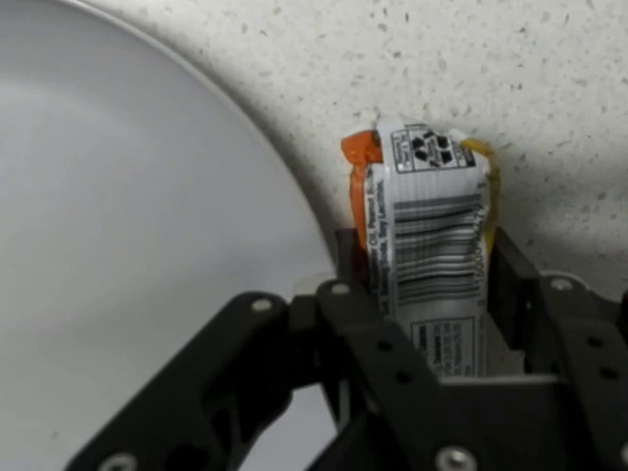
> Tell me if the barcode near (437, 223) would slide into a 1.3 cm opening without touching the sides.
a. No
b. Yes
a
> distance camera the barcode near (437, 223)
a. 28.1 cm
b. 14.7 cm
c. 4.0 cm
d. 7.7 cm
b
